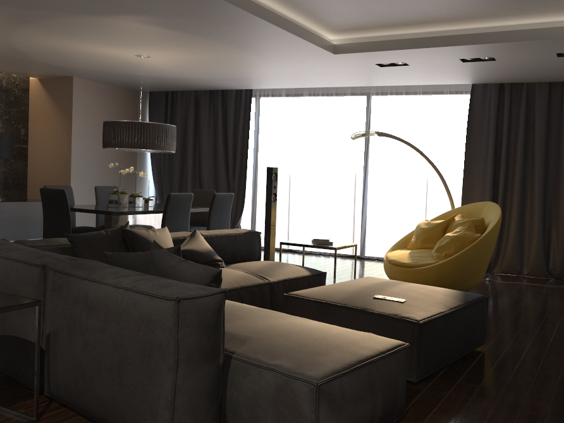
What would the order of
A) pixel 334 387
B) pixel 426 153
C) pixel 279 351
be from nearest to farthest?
pixel 334 387 < pixel 279 351 < pixel 426 153

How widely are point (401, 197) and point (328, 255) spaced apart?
4.84 feet

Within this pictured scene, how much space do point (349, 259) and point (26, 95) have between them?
5.47 m

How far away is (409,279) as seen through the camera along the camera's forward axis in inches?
211

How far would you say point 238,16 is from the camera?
470 cm

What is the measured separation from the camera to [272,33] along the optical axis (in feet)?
16.9

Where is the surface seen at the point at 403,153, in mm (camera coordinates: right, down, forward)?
(1771, -842, 7990)

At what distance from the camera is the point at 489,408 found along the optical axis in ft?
9.32

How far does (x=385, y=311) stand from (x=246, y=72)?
468 cm

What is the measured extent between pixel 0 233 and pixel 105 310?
6157 mm

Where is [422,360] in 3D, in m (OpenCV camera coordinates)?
(0.81, 0.86, 3.16)

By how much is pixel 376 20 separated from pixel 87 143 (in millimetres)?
5215

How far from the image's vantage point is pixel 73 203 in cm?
703

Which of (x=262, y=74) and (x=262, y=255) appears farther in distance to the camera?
(x=262, y=255)

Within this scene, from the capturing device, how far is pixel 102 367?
98.5 inches

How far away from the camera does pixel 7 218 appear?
798cm

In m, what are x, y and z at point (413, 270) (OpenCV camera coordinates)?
(1.28, 0.58, 5.30)

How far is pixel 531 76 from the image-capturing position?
6291 mm

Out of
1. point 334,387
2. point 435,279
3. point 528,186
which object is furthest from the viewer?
point 528,186

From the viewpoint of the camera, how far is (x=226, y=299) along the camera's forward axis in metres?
3.87

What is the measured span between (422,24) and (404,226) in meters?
3.48

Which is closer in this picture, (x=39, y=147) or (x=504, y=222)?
(x=504, y=222)

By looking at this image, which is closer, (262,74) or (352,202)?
(262,74)
